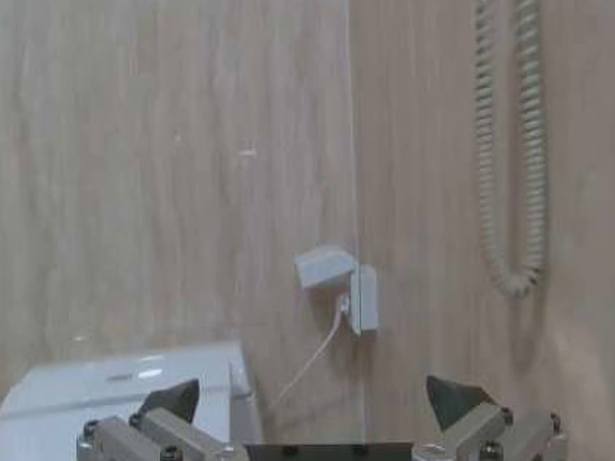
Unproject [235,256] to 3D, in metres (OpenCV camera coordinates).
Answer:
(-0.143, 0.038, 0.956)

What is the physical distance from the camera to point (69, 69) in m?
0.900

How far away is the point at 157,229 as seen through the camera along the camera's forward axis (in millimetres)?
932

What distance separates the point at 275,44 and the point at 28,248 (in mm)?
562

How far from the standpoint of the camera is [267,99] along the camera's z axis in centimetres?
95.3

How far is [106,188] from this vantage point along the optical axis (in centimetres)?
91.6

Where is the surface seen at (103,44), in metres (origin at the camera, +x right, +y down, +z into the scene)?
(-0.389, -0.267, 0.909)

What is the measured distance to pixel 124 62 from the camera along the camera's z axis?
914mm

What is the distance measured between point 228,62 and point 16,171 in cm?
43.0

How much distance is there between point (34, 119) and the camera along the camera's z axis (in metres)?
0.892

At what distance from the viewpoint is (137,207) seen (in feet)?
3.035

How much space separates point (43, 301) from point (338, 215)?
591mm

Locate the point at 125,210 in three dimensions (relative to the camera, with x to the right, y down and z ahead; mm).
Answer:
(-353, -29, 922)

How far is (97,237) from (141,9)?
339mm

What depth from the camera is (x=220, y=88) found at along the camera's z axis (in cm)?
94.0

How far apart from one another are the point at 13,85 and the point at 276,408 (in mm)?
694

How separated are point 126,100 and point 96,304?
0.995ft

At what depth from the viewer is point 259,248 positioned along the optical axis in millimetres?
960
